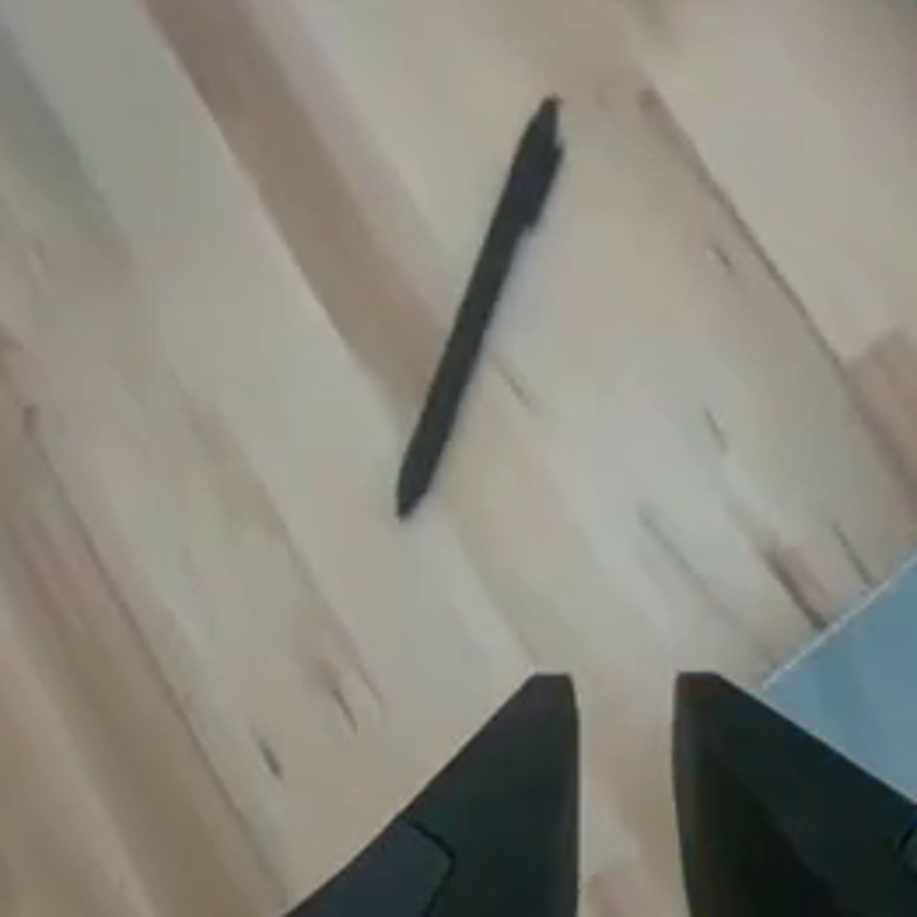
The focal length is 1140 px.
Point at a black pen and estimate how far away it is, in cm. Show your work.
Location: (537, 155)
Edge pixels: (408, 511), (557, 104)
Apparent size = sqrt((557 - 408)^2 + (511 - 104)^2) = 433 px
Actual size ≈ 14.2 cm
Depth = focal length * actual size / apparent size = 1140 * 14.2 / 433 = 37.4 cm
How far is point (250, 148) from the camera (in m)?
0.373
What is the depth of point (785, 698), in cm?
33.5
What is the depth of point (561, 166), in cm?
37.0
